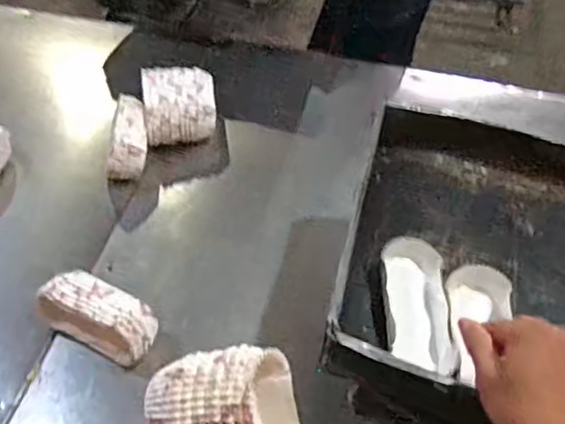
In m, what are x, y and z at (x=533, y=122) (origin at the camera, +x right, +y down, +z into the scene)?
(0.447, -0.160, 1.098)

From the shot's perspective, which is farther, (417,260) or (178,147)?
(178,147)

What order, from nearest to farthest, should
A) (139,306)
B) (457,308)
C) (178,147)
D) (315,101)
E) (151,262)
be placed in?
(457,308)
(139,306)
(151,262)
(178,147)
(315,101)

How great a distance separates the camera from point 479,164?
31.68 inches

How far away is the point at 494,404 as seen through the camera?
18.10 inches

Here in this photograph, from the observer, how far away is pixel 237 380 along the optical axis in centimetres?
36.5

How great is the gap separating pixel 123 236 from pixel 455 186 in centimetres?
47.4

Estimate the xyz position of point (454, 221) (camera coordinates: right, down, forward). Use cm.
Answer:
(20.8, 1.2, 74.5)

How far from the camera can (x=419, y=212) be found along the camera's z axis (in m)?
0.741

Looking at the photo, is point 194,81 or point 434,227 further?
point 194,81

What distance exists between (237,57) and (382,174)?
1.896 ft

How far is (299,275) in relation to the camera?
2.644 ft

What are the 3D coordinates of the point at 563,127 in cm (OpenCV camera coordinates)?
(49.3, -14.9, 108.3)

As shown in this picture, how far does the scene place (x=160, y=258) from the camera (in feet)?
2.842

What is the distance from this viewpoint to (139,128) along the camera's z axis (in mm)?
963

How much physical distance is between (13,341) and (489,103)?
3.026ft

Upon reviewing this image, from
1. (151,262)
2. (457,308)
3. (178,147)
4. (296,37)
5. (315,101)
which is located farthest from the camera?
(296,37)

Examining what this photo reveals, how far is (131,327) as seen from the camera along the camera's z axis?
0.706 metres

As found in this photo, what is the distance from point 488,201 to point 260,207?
323 millimetres

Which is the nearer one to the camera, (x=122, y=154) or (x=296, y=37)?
(x=122, y=154)

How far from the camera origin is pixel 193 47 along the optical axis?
122.3 centimetres

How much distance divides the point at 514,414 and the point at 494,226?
1.113 feet

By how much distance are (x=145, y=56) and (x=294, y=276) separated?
0.646 metres
